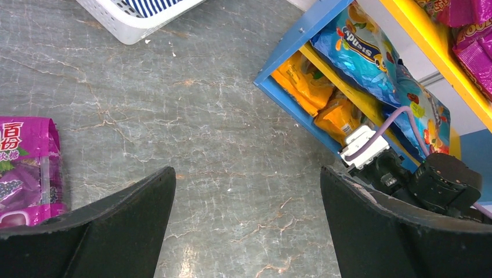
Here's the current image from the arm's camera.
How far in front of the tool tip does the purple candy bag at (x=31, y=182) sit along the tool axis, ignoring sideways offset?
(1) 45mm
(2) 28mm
1
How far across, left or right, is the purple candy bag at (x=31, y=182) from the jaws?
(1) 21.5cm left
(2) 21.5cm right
1
